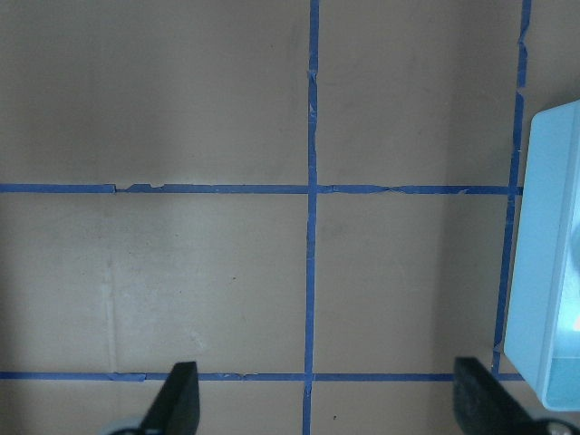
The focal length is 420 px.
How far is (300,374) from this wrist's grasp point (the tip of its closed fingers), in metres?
0.404

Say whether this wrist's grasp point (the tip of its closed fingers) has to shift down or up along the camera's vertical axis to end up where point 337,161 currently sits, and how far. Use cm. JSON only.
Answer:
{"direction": "up", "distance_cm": 12.3}

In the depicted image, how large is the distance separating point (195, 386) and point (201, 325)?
401mm

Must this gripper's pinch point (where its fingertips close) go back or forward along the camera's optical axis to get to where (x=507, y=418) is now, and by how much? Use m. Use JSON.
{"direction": "back", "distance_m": 0.051}

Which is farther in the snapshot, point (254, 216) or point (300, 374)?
point (300, 374)

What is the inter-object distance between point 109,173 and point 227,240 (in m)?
0.159

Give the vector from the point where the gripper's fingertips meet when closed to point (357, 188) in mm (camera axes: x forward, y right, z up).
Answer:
(338, 66, 93)

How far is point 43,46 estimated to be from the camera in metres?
0.469

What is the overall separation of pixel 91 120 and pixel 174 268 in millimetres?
197

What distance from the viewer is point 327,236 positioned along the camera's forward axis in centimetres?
50.8

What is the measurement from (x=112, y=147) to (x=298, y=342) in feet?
1.064

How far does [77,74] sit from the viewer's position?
0.474 meters

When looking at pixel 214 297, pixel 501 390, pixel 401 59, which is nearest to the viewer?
pixel 501 390

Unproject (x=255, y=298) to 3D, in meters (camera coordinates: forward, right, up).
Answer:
(0.521, -0.045, -0.100)

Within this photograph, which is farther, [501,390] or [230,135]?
[230,135]

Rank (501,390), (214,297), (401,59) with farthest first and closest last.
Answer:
(214,297) > (401,59) > (501,390)

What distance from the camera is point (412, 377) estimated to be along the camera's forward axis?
539 millimetres

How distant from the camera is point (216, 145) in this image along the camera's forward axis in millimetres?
489

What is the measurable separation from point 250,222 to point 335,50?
0.219 metres

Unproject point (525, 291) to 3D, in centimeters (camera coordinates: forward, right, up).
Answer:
(48.1, 26.7, -8.4)

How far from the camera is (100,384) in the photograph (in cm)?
53.8

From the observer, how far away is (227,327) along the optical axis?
0.527 metres

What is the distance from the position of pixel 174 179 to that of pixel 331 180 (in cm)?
18.4

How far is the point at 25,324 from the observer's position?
524 millimetres

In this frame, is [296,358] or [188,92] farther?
[296,358]

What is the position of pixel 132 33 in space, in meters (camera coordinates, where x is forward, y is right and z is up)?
(0.468, -0.177, 0.205)

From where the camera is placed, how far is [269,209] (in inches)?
19.77
